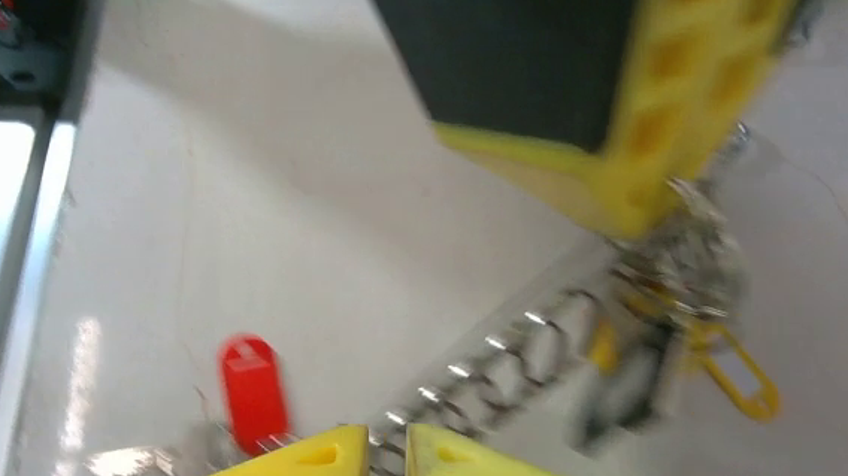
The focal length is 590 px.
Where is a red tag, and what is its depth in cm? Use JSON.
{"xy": [253, 390], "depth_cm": 22.7}
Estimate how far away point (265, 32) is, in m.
0.340
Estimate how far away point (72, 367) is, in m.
0.228
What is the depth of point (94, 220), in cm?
26.3
